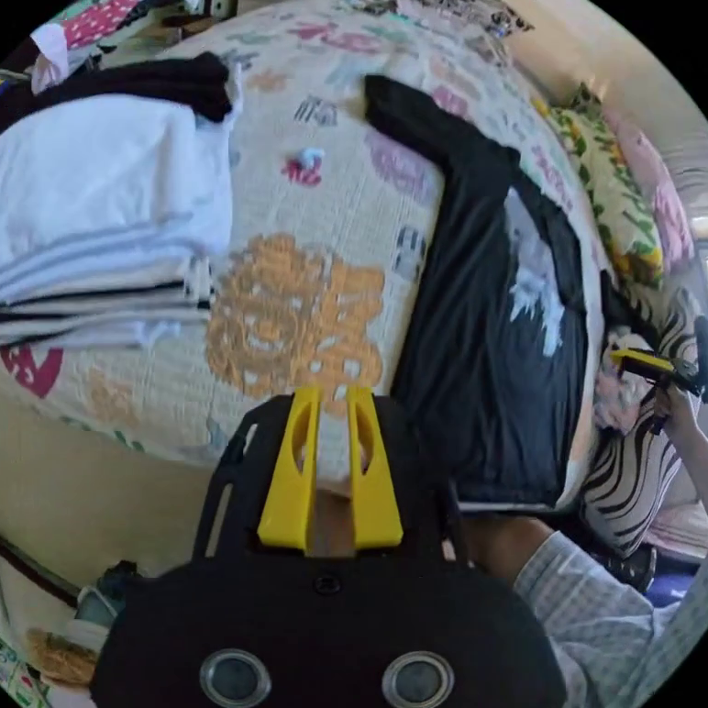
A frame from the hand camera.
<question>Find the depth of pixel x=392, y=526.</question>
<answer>approx. 5.9 centimeters</answer>
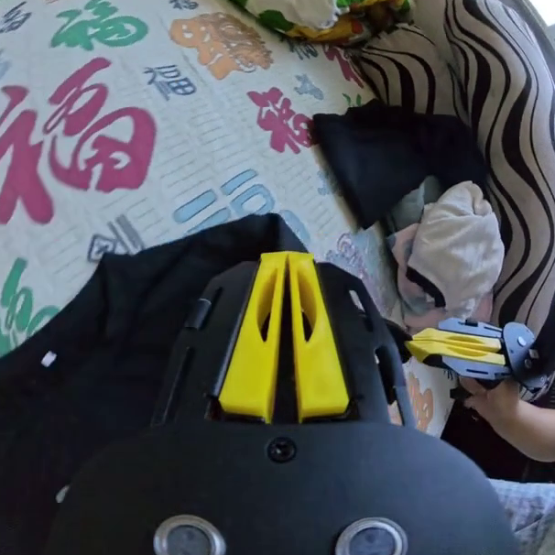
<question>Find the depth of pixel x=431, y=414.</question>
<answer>approx. 44.0 centimeters</answer>
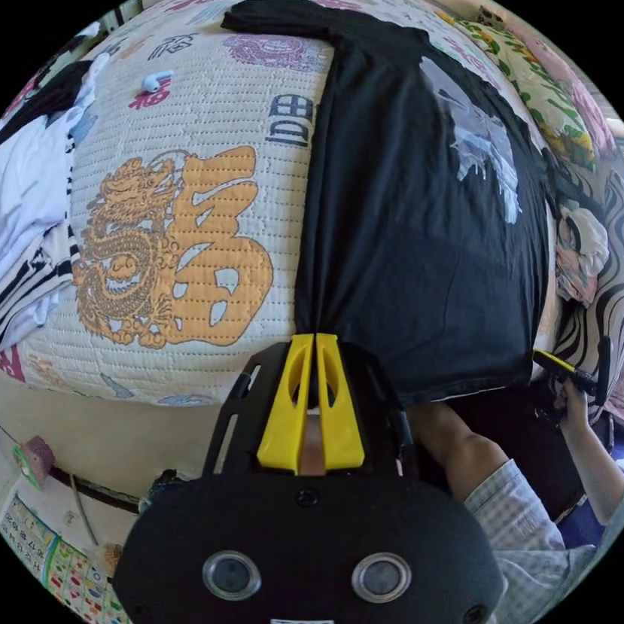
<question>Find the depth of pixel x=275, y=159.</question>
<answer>approx. 15.4 centimeters</answer>
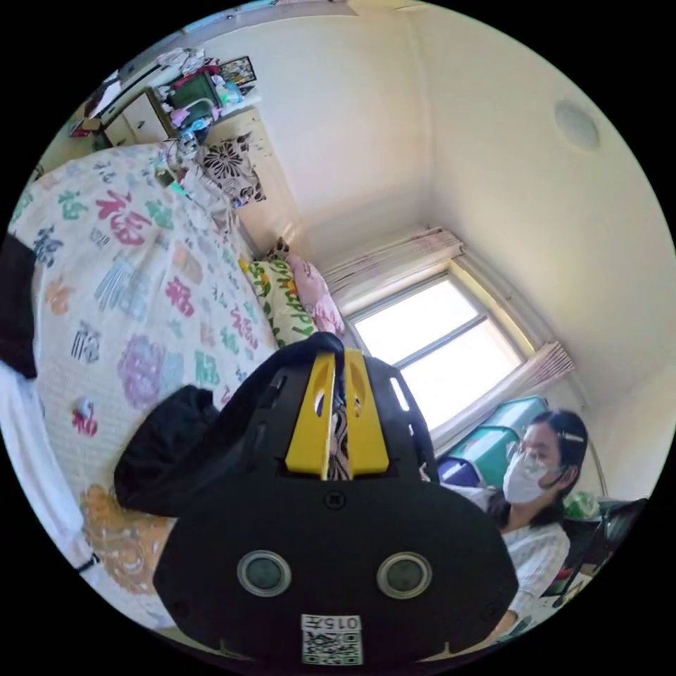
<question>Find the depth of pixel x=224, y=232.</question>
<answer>approx. 115.6 centimeters</answer>
